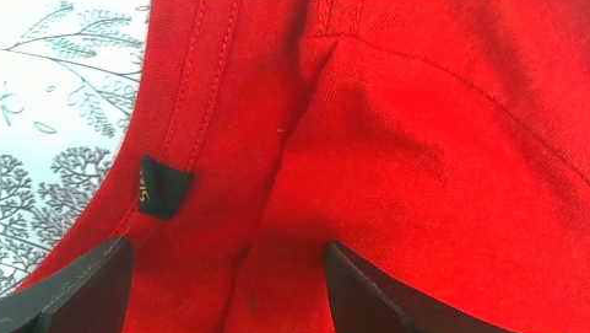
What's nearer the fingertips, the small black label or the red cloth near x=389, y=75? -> small black label
